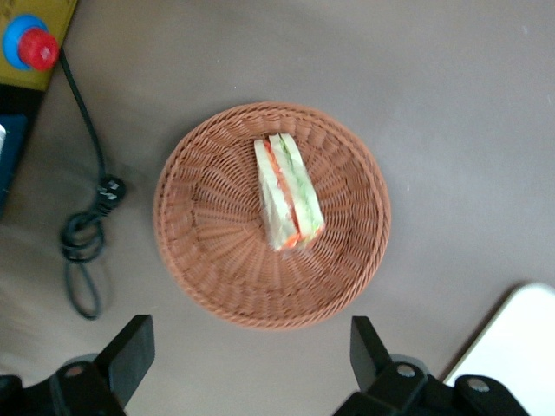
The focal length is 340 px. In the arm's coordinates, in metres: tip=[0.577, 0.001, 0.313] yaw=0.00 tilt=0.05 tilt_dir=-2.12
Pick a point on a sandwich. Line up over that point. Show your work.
Sandwich: at (293, 216)
Spot straight below the gripper: (272, 219)
Offset right in the image ≈ 0.022 m
Offset up in the image ≈ 0.009 m
Image right, in the arm's axes = (cos(yaw), sin(yaw)) = (cos(0.00), sin(0.00)) = (1.000, 0.000)
Image up, in the arm's axes = (-sin(yaw), cos(yaw)) = (0.000, 1.000)
Move = offset right × image right + offset up × image up = 0.022 × (1.000, 0.000) + 0.009 × (0.000, 1.000) = (0.022, 0.009) m
New position = tip + move = (0.577, 0.001) + (0.022, 0.009) = (0.599, 0.010) m
Distance to move = √(0.022² + 0.009²) = 0.024 m
Lined up before moving (within 0.02 m)? 0.024 ≥ 0.02, so no
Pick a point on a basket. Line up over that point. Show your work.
Basket: at (217, 253)
Spot straight below the gripper: (272, 219)
Offset right in the image ≈ -0.083 m
Offset up in the image ≈ -0.067 m
Image right, in the arm's axes = (cos(yaw), sin(yaw)) = (cos(0.00), sin(0.00)) = (1.000, 0.000)
Image up, in the arm's axes = (-sin(yaw), cos(yaw)) = (0.000, 1.000)
Move = offset right × image right + offset up × image up = -0.083 × (1.000, 0.000) + (-0.067) × (0.000, 1.000) = (-0.083, -0.067) m
New position = tip + move = (0.577, 0.001) + (-0.083, -0.067) = (0.494, -0.066) m
Distance to move = √((-0.083)² + (-0.067)²) = 0.107 m
Lined up before moving (within 0.02 m)? 0.107 ≥ 0.02, so no
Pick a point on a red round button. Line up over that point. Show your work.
Red round button: at (37, 47)
Spot straight below the gripper: (272, 219)
Offset right in the image ≈ -0.252 m
Offset up in the image ≈ 0.188 m
Image right, in the arm's axes = (cos(yaw), sin(yaw)) = (cos(0.00), sin(0.00)) = (1.000, 0.000)
Image up, in the arm's axes = (-sin(yaw), cos(yaw)) = (0.000, 1.000)
Move = offset right × image right + offset up × image up = -0.252 × (1.000, 0.000) + 0.188 × (0.000, 1.000) = (-0.252, 0.188) m
New position = tip + move = (0.577, 0.001) + (-0.252, 0.188) = (0.325, 0.189) m
Distance to move = √((-0.252)² + 0.188²) = 0.314 m
Lined up before moving (within 0.02 m)? 0.314 ≥ 0.02, so no
